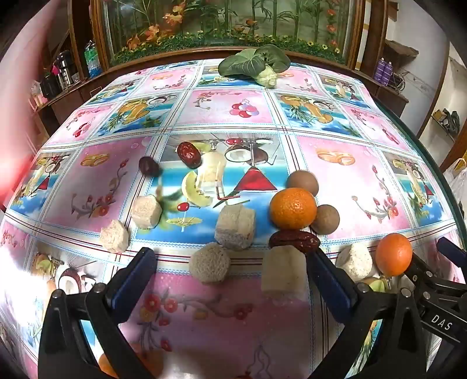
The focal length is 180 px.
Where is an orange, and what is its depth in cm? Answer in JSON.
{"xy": [292, 208], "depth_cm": 10.4}
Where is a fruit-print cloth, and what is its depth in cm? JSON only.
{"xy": [228, 114], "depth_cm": 22.1}
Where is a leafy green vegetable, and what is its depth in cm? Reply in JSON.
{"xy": [257, 62], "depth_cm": 26.3}
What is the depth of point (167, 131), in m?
0.20
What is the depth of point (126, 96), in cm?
29.5
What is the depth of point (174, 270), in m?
0.11
